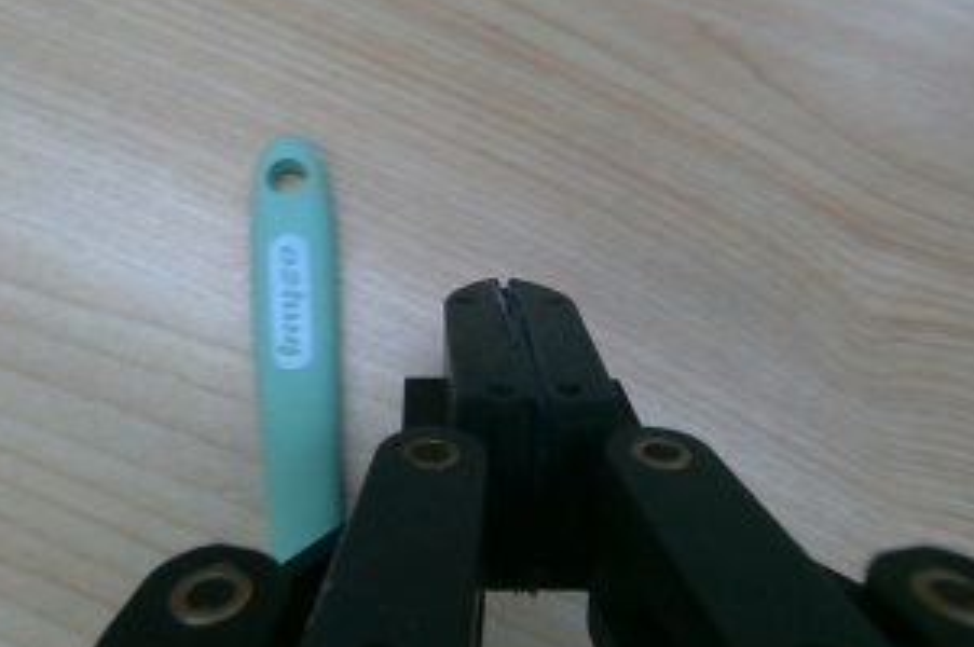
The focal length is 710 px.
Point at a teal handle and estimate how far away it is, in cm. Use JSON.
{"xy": [292, 218], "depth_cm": 12.8}
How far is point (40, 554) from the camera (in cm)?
12.0
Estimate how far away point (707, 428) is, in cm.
12.9
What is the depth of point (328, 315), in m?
0.13
